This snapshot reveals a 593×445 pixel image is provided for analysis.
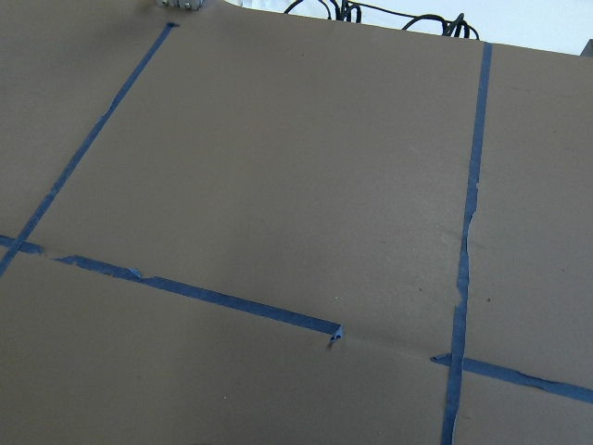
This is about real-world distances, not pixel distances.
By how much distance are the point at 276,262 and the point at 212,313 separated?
0.069 meters

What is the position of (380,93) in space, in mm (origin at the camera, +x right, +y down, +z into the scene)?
(94, -145, 487)

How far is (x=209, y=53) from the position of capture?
531mm

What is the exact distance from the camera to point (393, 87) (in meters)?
0.491

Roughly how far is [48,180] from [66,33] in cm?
24.7

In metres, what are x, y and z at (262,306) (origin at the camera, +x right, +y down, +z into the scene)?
(-0.029, 0.071, 0.355)

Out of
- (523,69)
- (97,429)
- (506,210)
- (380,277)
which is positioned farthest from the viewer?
(523,69)

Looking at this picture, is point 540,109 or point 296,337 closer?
point 296,337

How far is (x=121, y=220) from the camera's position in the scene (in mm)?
404

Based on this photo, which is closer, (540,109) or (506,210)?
(506,210)

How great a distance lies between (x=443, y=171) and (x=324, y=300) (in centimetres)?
18.2

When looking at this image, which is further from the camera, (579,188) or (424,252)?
(579,188)

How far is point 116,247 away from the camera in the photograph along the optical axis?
1.277ft

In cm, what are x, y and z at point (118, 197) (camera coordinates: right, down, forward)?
(-17.5, -2.3, 41.8)

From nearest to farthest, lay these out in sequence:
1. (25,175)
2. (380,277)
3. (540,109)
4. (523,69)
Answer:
(380,277), (25,175), (540,109), (523,69)

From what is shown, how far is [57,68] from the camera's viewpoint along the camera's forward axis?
1.719 ft

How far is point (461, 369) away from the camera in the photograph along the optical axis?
325 millimetres

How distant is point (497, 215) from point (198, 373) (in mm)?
296

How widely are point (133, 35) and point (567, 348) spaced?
1.918 feet

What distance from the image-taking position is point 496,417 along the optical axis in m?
0.307

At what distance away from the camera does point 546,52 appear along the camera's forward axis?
1.691 feet

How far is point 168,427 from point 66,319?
12.7 cm

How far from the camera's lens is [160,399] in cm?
31.9
